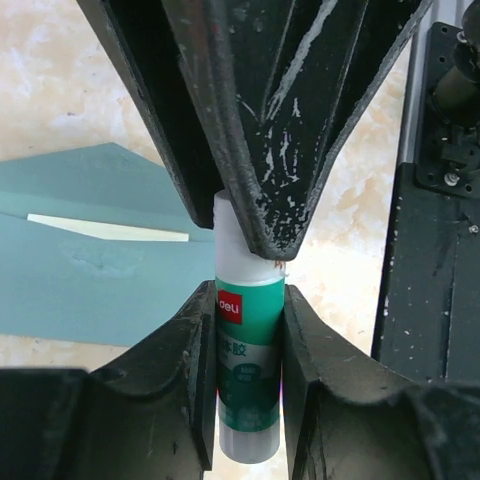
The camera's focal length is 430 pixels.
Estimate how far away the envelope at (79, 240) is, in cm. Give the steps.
Physical size ~ 16.0 cm
Opposite edges: (69, 340), (89, 147)
Apparent size = sqrt((89 - 69)**2 + (340 - 147)**2) = 194 px
Depth = focal length * physical size / apparent size = 430 * 16.0 / 194 = 35.5 cm
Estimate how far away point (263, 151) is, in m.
0.090
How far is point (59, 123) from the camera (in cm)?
37.2
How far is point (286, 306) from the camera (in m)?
0.121
